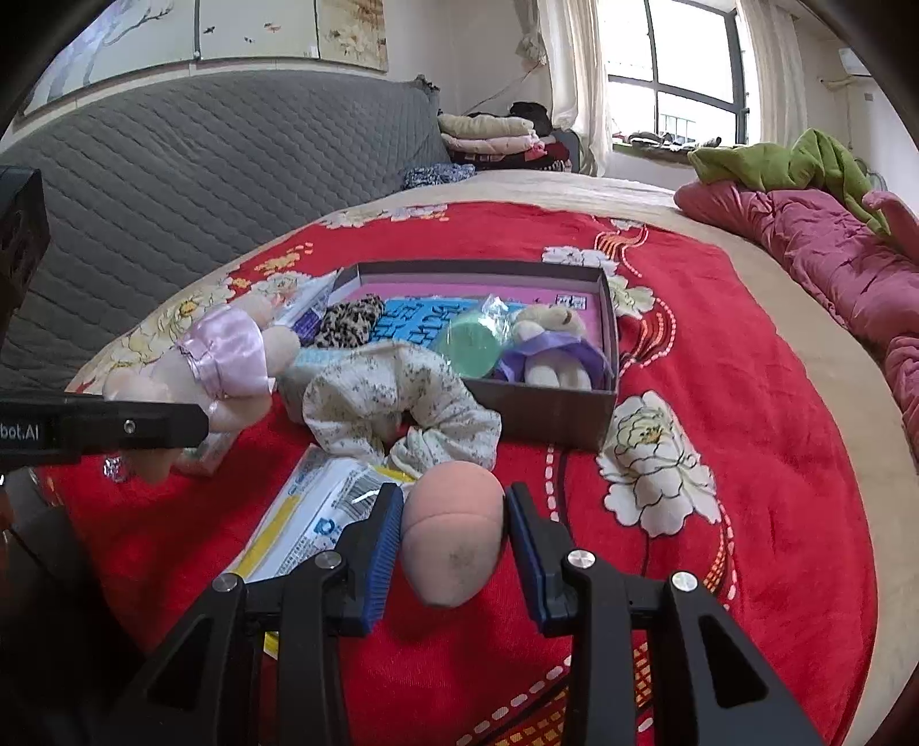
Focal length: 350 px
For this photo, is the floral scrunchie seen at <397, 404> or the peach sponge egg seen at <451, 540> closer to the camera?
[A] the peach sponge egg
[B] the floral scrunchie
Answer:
A
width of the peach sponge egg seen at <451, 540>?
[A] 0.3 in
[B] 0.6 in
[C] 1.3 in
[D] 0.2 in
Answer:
C
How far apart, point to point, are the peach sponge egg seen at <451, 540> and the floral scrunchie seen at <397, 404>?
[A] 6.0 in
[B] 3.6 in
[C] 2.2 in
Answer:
B
